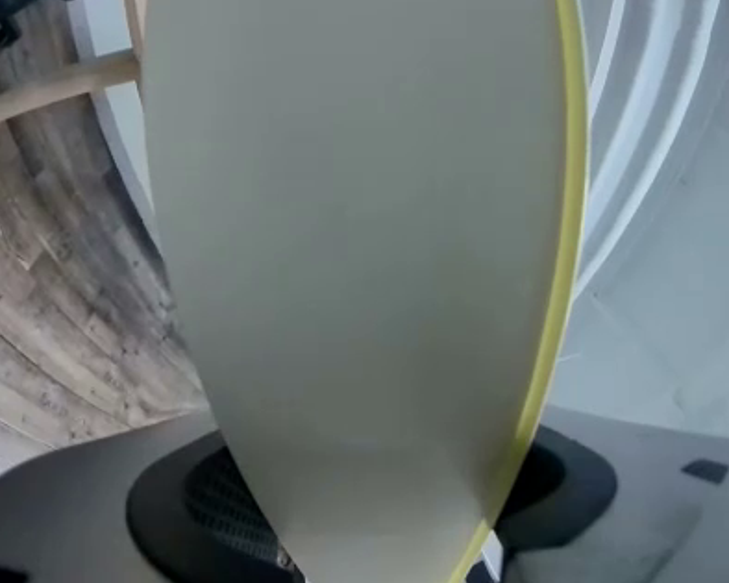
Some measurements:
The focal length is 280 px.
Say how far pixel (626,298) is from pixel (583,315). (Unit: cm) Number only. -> 44.4
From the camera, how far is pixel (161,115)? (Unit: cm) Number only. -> 4.1
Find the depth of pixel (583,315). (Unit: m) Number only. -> 2.198
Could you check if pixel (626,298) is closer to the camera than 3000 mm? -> yep
